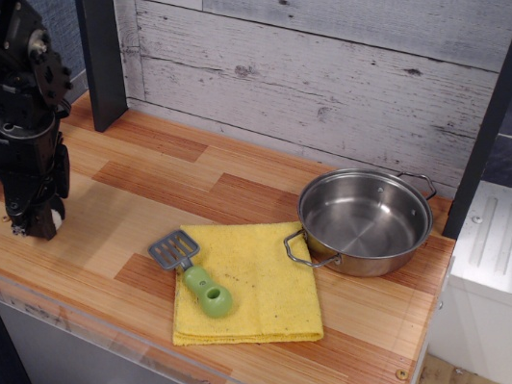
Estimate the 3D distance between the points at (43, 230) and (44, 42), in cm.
15.4
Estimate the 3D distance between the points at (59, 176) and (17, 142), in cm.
8.2
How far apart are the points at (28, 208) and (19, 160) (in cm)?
3.5
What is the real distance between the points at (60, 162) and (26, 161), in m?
0.05
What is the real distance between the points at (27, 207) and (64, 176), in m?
0.06
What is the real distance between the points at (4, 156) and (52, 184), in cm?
7.8
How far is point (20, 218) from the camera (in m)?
0.42
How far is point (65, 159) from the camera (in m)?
0.47
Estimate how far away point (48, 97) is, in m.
0.38
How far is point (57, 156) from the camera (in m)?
0.47
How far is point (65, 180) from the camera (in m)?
0.48
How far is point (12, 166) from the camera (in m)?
0.42
